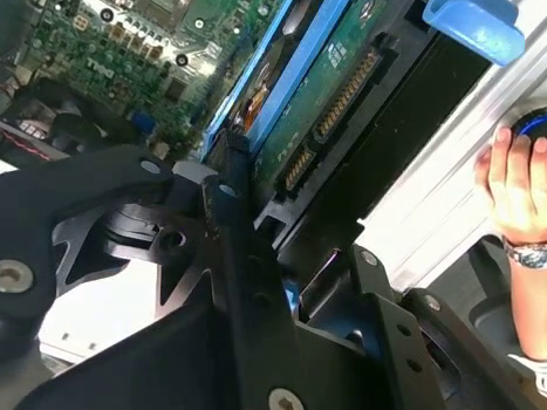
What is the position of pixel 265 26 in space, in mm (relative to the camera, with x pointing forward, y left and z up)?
(410, 7, 158)

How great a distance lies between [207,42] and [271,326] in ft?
1.251

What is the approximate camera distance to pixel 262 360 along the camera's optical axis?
0.069m

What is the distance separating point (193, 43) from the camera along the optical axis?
414 mm

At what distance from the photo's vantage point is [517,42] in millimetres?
100

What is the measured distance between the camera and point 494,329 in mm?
736

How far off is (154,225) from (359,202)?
0.054 metres

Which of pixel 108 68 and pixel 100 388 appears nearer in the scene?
pixel 100 388

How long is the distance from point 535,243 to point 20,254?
56.8 centimetres

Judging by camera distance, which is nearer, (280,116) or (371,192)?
(371,192)

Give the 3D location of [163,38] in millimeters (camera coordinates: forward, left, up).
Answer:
(409, 98, 149)

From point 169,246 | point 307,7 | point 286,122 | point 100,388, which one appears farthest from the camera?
point 307,7

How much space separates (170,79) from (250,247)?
0.371 m

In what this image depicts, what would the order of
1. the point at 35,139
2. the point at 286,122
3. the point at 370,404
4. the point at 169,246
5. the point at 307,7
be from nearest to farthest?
the point at 370,404 → the point at 169,246 → the point at 286,122 → the point at 307,7 → the point at 35,139

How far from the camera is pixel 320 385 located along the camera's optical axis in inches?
3.11

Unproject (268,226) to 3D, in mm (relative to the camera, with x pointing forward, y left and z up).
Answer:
(130, 1, -6)

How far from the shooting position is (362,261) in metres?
0.125

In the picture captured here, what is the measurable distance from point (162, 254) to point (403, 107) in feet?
0.221

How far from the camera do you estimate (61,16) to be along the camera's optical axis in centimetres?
39.1

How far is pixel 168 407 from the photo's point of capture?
6.3 centimetres

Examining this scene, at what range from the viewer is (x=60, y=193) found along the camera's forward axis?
8.5 centimetres

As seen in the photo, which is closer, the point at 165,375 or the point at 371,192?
the point at 165,375

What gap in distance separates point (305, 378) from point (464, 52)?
8.0cm
